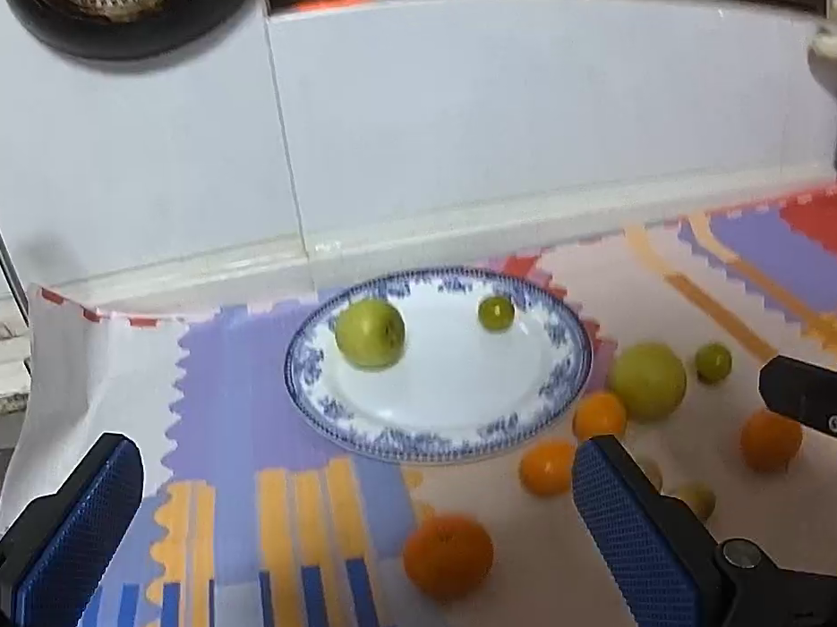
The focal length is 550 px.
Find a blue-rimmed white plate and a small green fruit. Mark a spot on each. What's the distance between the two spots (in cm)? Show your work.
Blue-rimmed white plate: at (465, 390), depth ≈ 36.2 cm
Small green fruit: at (371, 326), depth ≈ 37.5 cm
Difference in the image plane ≈ 7.7 cm
Depth difference = 37.5 - 36.2 = 1.3 cm
Total distance = sqrt(difference in the image plane^2 + depth difference^2) = sqrt(7.7^2 + 1.3^2) = 7.8 cm
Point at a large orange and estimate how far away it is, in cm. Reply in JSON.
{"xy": [544, 470], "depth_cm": 26.5}
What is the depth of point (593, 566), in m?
0.230
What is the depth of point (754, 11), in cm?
42.7
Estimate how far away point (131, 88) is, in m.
0.390
